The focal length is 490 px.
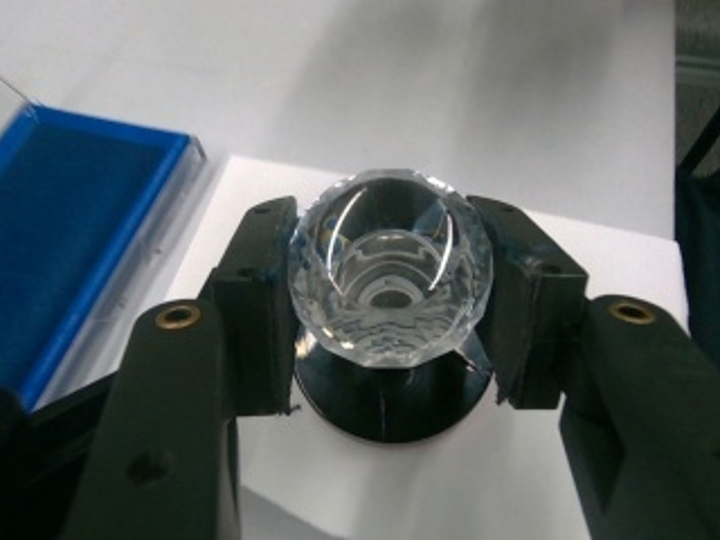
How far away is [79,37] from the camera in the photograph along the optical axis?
264 mm

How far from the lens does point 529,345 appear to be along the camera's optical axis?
0.245 feet

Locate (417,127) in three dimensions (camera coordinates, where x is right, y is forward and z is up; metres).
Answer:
(0.025, 0.217, 0.064)

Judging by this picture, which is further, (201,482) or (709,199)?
(709,199)

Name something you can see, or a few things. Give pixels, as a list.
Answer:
- faceted glass stopper (390, 275)

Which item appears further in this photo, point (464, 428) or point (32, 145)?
point (32, 145)

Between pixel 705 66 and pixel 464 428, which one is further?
pixel 705 66

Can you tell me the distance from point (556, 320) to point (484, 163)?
145 millimetres

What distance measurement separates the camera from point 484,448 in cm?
15.4

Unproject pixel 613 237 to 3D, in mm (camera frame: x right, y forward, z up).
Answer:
(96, 186, 12)

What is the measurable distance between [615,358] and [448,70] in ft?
0.660

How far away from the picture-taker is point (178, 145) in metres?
0.201

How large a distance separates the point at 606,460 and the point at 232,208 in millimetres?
171

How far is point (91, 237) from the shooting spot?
185 millimetres

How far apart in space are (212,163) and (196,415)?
7.07 inches

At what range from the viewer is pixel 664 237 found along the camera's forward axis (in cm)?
18.5

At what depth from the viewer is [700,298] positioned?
0.229m

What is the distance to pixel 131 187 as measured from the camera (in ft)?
0.637
